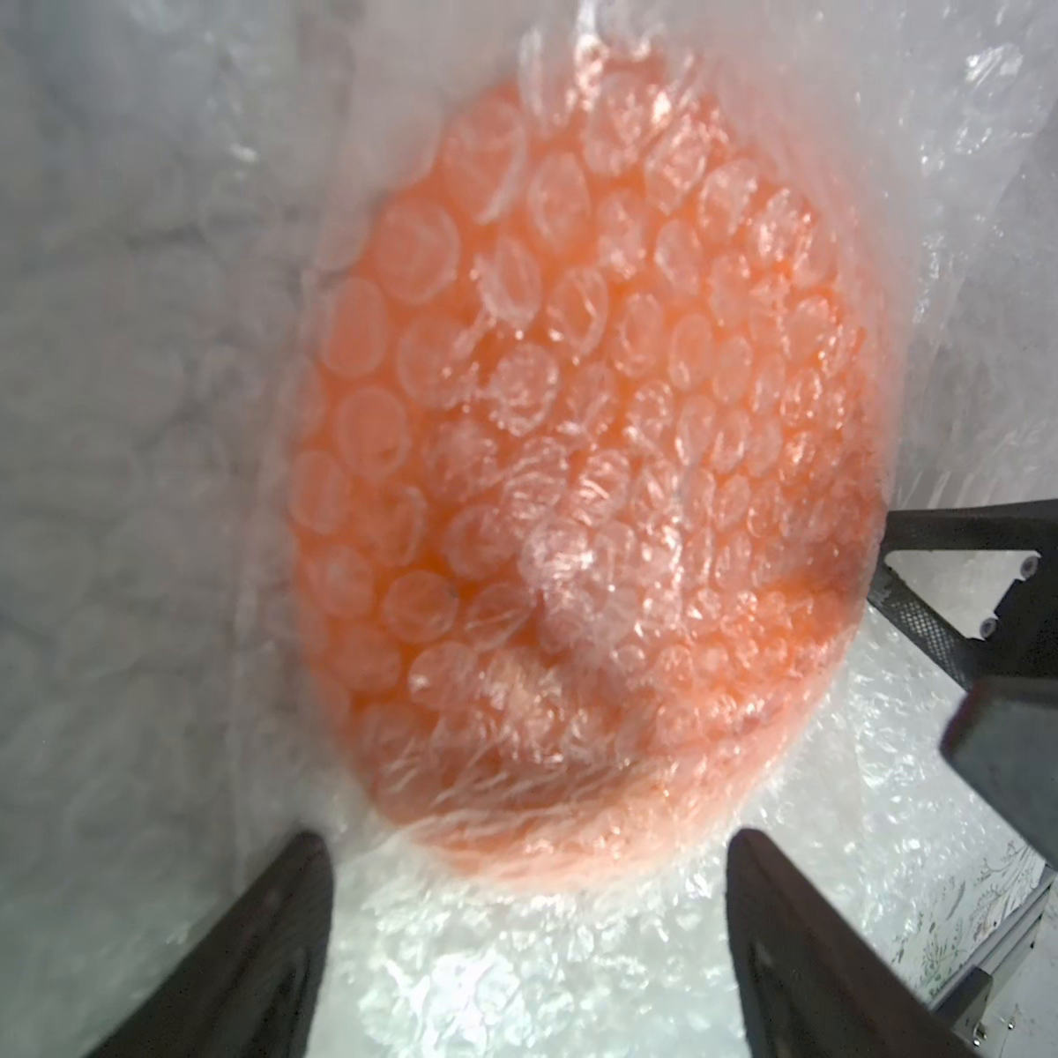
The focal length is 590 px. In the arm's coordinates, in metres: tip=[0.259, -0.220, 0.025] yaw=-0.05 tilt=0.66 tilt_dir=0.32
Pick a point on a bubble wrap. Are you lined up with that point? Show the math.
Bubble wrap: pixel (40, 207)
Going straight down, the gripper lands at: (504, 814)
Offset right in the picture ≈ -0.050 m
Offset up in the picture ≈ 0.087 m
Picture right, in the arm's axes = (cos(yaw), sin(yaw)) = (cos(-0.05), sin(-0.05)) = (0.999, -0.050)
Picture up, in the arm's axes = (-sin(yaw), cos(yaw)) = (0.050, 0.999)
Move = offset right × picture right + offset up × picture up = -0.050 × (0.999, -0.050) + 0.087 × (0.050, 0.999) = (-0.046, 0.089) m
Target = tip + move = (0.259, -0.220) + (-0.046, 0.089) = (0.213, -0.131) m
Distance to move = √((-0.046)² + 0.089²) = 0.100 m
Lined up (within 0.02 m)? 0.100 ≥ 0.02, so no
